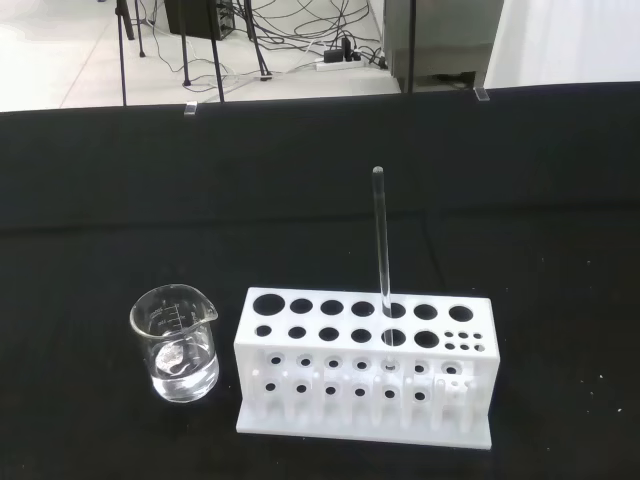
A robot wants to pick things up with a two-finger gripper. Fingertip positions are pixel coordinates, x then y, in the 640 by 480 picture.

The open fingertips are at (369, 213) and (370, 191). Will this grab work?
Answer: Yes

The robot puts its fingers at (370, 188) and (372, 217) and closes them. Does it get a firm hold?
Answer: Yes

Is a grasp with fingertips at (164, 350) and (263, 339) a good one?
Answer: No

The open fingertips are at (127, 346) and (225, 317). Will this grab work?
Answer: Yes

